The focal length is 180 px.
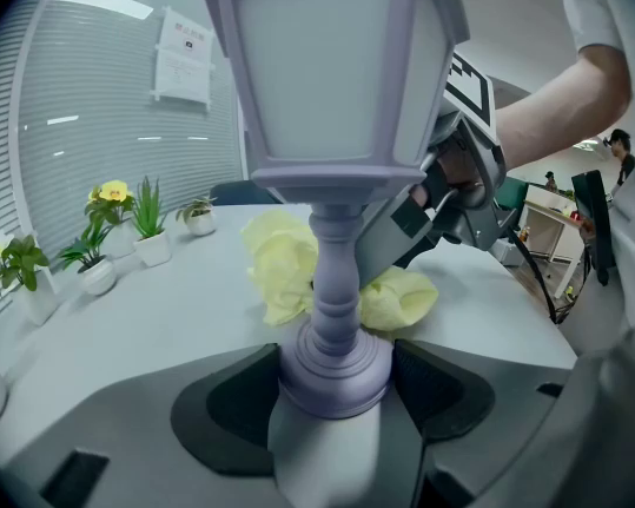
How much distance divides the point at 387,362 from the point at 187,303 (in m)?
0.193

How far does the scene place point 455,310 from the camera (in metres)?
0.133

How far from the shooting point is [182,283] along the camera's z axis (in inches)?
7.78

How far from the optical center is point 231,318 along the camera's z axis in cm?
14.8

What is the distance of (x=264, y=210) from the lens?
19.96 inches

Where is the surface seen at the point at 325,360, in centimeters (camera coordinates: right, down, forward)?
(0.3, 5.4, 8.2)

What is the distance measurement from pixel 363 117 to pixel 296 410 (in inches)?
5.15

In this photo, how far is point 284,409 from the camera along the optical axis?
0.081m

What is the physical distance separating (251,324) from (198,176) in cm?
98.0

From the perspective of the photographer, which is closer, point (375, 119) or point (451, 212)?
point (375, 119)

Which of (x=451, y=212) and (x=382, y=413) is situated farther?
(x=451, y=212)

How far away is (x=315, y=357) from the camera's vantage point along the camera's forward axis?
0.274 ft

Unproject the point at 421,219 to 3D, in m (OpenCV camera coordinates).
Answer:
(0.055, -0.019, 0.085)

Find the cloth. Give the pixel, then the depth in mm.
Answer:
(283, 263), 105 mm

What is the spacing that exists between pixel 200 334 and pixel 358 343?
13.1 centimetres

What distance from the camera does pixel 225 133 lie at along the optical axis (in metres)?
0.897

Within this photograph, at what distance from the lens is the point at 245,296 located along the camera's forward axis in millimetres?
174

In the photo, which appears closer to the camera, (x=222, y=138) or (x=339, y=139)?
(x=339, y=139)
